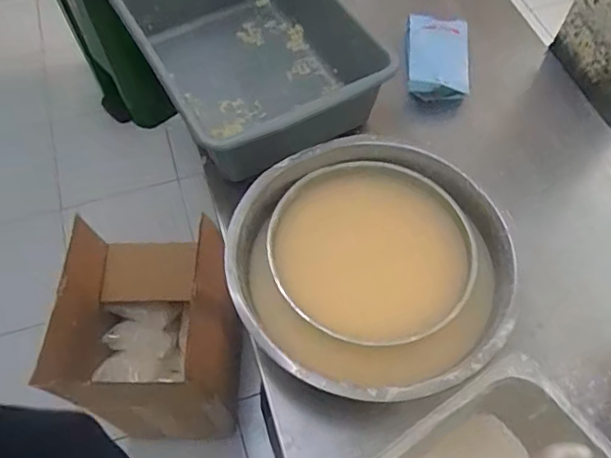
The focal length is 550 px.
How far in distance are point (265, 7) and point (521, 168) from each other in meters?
0.612

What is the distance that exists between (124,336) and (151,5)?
28.86 inches

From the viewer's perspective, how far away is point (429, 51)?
1060 millimetres

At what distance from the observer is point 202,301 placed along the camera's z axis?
1.318 m

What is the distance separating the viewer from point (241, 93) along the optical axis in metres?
1.086

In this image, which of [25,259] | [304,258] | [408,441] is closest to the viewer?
[408,441]

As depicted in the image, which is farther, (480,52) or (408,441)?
(480,52)

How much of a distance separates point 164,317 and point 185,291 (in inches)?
3.58

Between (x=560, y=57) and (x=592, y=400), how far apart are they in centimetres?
62.4

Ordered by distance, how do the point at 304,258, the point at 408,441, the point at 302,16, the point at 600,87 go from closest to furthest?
1. the point at 408,441
2. the point at 304,258
3. the point at 600,87
4. the point at 302,16

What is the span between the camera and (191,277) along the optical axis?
4.255 ft

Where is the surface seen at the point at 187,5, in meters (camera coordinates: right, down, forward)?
(-0.228, -0.434, 1.078)

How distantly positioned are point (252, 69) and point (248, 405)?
32.06 inches

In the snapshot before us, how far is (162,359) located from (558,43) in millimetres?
1066

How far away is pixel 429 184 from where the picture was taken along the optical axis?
791 mm

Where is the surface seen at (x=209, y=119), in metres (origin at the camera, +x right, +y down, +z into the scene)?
(-0.175, -0.199, 1.010)

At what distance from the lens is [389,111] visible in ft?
3.382

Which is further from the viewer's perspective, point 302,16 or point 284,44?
point 302,16

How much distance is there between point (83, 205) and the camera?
1904 mm

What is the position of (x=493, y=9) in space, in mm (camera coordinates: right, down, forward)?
(429, -500, 1260)

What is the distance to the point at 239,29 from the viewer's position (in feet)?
3.685

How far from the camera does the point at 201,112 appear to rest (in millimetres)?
1002

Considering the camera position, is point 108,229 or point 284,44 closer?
point 284,44
